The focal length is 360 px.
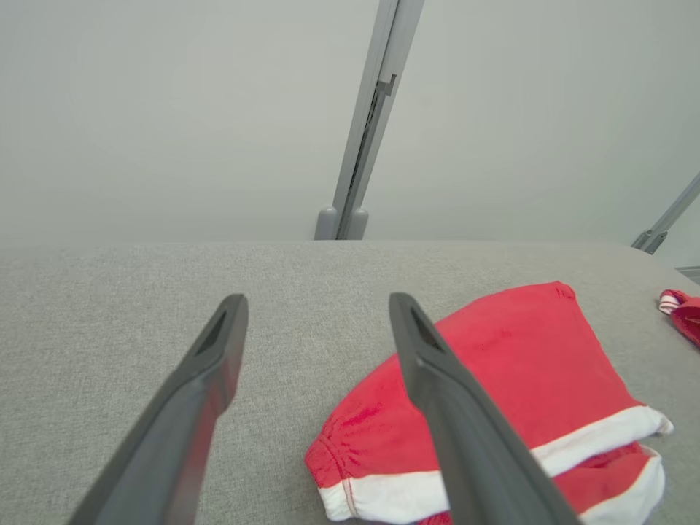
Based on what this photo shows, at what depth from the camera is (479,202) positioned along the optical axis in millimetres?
873

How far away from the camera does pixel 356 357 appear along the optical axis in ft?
0.956

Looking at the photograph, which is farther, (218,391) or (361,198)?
(361,198)

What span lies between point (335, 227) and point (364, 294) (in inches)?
18.07

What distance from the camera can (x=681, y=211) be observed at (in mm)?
1108

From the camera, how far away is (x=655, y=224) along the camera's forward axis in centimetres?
113.9

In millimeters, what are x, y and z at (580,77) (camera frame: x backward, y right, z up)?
(-734, 454, 365)

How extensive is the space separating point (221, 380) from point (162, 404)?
1.4 cm

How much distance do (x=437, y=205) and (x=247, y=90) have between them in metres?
0.478

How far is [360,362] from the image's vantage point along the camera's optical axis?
289 mm

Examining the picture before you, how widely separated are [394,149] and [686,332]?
1.722 feet

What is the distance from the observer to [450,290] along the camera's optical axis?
0.397 m

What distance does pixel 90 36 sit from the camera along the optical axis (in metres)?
0.465

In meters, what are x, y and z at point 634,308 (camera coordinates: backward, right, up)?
(-0.458, 0.354, -0.058)

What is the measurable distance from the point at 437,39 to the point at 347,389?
59.7 centimetres

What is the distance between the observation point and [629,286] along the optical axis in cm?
51.0

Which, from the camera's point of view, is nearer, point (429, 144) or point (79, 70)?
point (79, 70)

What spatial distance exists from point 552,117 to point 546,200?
22.8cm

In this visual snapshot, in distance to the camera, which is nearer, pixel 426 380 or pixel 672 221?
pixel 426 380

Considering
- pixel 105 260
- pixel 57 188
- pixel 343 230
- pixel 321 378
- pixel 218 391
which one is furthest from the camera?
pixel 343 230

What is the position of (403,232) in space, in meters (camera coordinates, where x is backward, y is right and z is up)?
(-0.869, 0.127, 0.072)

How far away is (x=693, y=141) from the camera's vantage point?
3.088 ft

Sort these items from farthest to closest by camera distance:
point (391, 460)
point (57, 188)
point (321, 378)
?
point (57, 188)
point (321, 378)
point (391, 460)
